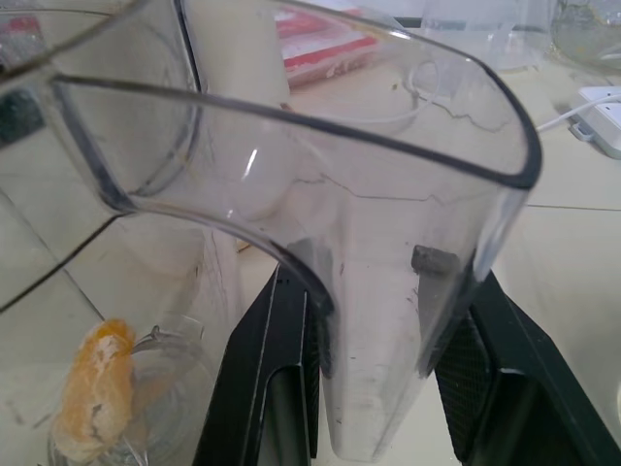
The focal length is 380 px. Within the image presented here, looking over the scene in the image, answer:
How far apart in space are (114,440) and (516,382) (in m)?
0.111

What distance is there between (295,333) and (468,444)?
3.6cm

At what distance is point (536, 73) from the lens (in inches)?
17.90

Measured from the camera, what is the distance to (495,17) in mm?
405

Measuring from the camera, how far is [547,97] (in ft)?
1.353

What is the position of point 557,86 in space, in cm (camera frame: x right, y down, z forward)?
(28.0, -16.4, 42.9)

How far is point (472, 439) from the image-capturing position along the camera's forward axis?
65mm

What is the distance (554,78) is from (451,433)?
0.502 metres

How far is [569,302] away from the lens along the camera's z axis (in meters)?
0.226

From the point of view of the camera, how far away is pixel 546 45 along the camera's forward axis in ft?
1.531

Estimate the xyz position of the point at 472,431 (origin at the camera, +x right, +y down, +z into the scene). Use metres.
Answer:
(0.028, 0.034, 0.064)

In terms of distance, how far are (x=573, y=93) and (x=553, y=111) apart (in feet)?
0.081

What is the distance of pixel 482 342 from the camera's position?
62 millimetres

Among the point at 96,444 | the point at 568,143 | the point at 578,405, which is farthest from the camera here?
the point at 568,143

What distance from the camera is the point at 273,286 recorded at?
73 mm

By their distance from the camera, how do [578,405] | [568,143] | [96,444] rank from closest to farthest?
[578,405], [96,444], [568,143]

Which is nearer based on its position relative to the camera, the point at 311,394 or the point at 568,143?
the point at 311,394

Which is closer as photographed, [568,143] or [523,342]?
[523,342]

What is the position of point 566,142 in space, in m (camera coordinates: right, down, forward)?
(0.237, -0.083, 0.351)

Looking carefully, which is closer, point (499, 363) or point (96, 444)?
point (499, 363)

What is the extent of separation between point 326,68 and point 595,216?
0.878 feet

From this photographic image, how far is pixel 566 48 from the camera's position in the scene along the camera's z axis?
1.511ft
